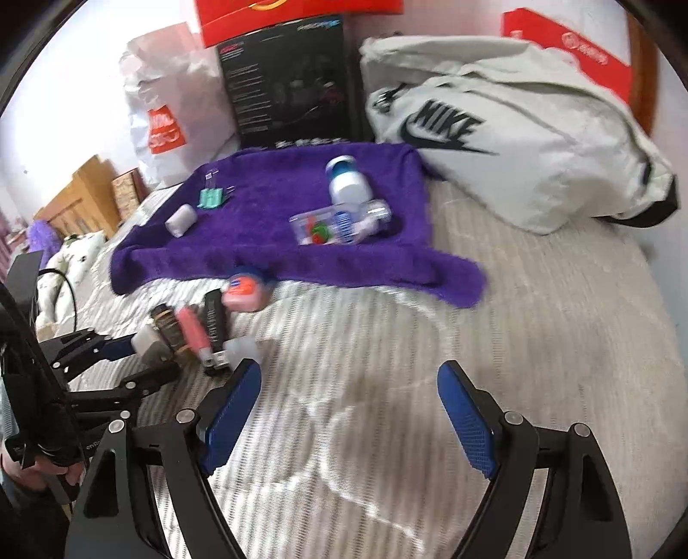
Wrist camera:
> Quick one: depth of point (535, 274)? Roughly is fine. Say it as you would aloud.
eight inches
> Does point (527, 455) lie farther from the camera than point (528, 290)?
nope
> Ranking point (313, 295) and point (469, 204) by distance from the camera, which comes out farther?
point (469, 204)
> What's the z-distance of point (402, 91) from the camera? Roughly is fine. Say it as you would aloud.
eleven inches
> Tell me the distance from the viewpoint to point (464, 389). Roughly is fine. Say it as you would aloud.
three inches
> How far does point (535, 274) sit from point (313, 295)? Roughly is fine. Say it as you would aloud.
eight inches
